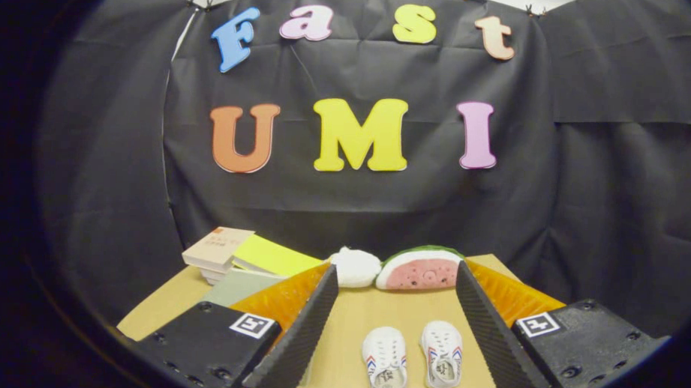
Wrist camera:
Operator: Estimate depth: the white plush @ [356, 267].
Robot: 25.0 inches
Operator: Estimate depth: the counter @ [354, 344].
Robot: 15.7 inches
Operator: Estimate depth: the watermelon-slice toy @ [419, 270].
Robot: 23.3 inches
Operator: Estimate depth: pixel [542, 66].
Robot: 24.6 inches
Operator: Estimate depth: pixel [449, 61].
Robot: 26.7 inches
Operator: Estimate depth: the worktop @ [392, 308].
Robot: 20.6 inches
